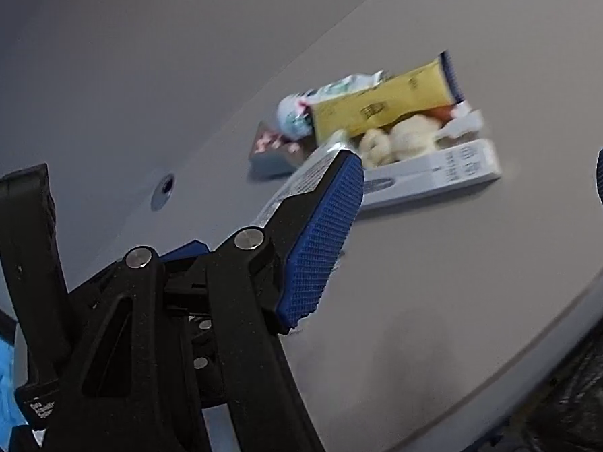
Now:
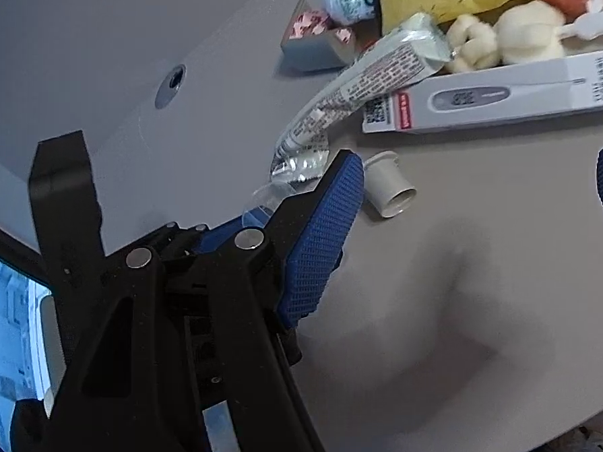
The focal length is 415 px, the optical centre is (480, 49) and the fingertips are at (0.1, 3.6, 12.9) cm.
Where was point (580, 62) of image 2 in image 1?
[437, 156]
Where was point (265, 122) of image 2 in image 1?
[242, 215]
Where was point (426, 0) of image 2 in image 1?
[343, 120]
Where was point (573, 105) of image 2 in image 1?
[435, 186]
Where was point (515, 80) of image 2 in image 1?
[398, 172]
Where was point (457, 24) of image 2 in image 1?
[365, 136]
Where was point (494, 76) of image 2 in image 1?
[386, 170]
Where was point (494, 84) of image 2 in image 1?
[386, 176]
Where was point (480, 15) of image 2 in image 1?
[382, 128]
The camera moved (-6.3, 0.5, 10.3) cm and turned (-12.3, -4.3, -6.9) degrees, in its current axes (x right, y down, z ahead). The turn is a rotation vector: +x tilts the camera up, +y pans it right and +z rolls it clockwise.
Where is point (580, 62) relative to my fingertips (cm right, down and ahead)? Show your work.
Match in image 1: (437, 156)
Lens distortion: small
With the camera's turn undone = (437, 156) rotated by (12.3, 4.3, 6.9) degrees = (462, 61)
Shift in x = 462 - 580 = -118 px
Pixels from centre = 462 - 480 = -18 px
Depth = (focal length × move right - pixels from centre × move ahead) / shift = (415 × (-6.3) - (-18) × 10.3) / (-118) = (-2614.5 - (-185.4)) / (-118) = -2429.1 / (-118) = 20.6 cm
Right of the camera = (x - centre x) × depth / focal length = (580 - 480) × 20.6 / 415 = 5.0 cm
Down from the camera = (y - centre y) × depth / focal length = (62 - 49) × 20.6 / 415 = 0.6 cm
From the fingertips = (right, down, depth) - fingertips = (5.0, 0.6, 20.6) - (0.1, 3.6, 12.9) = (4.9, -3.0, 7.7) cm
Would the fingertips close on that exact spot? no
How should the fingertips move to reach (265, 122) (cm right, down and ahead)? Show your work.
Match in image 1: (242, 215)
Lens distortion: too large to triangulate
Depth ≈ 29.9 cm
Right of the camera ≈ -17.4 cm
Down from the camera ≈ 6.0 cm
From the fingertips = (right, down, depth) - fingertips = (-17.4, 6.0, 29.9) - (0.1, 3.6, 12.9) = (-17.5, 2.4, 17.0) cm
Would the fingertips close on that exact spot? no
